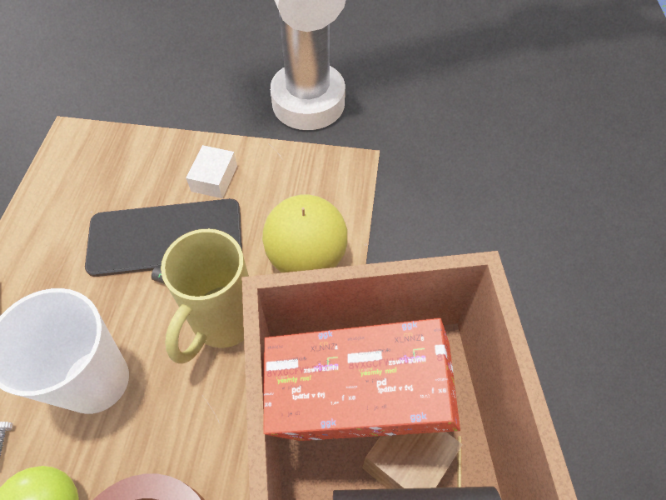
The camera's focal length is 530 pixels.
Which is nearer in depth, the mug at pixel [201, 276] or the block at pixel [411, 459]? the block
I need the actual distance from the block at pixel [411, 459] to the mug at pixel [201, 276], not the on-screen one. No need to be exact. 25 cm
For this image, determine the depth of the box at pixel [360, 382]. No need to be exact. 34 cm
I'd like the distance from the camera to the phone at pixel [152, 233]. No need to be exact. 56 cm
what is distance of pixel [388, 463] to the camera
No need to be exact. 40 cm
what depth is pixel [481, 156] at
No need to be exact. 63 cm
